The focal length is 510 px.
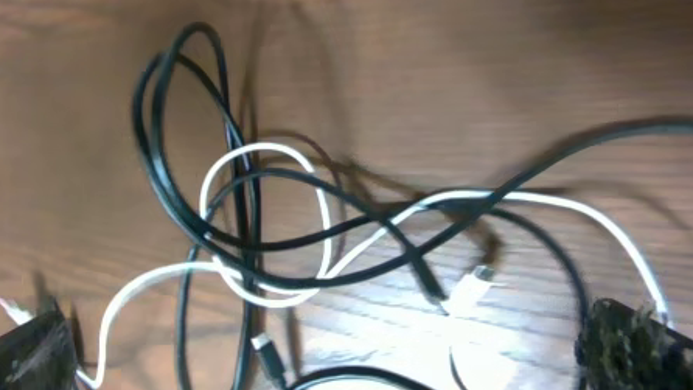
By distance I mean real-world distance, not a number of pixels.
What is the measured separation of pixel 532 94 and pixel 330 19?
10.9 centimetres

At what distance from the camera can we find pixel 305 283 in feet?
0.874

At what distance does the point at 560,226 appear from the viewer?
8.80 inches

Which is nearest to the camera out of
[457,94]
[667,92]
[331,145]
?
[667,92]

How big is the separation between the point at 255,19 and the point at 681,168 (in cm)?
21.8

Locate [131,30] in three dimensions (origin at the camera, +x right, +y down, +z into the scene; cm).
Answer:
(-14.1, -10.8, 31.7)

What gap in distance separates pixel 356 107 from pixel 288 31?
0.198 ft

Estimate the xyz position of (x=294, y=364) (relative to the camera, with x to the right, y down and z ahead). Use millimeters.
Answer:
(-29, 91, 274)

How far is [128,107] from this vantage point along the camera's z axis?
319 millimetres

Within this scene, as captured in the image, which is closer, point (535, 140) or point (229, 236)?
point (535, 140)

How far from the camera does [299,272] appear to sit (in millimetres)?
273

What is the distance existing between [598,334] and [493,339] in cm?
15.3

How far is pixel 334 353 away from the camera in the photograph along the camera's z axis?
0.265 m

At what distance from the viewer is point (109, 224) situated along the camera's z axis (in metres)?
0.326

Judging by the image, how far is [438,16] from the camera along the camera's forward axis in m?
0.241

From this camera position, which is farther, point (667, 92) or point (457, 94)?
point (457, 94)

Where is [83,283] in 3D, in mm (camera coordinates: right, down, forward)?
(-181, 61, 337)

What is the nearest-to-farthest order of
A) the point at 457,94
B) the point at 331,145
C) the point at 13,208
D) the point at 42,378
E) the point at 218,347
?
the point at 42,378
the point at 457,94
the point at 331,145
the point at 218,347
the point at 13,208

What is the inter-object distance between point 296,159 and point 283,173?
0.033 feet

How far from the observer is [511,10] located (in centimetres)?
22.9

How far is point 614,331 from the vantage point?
0.280 feet

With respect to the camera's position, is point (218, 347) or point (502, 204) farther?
point (218, 347)

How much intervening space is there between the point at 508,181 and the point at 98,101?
0.266 metres
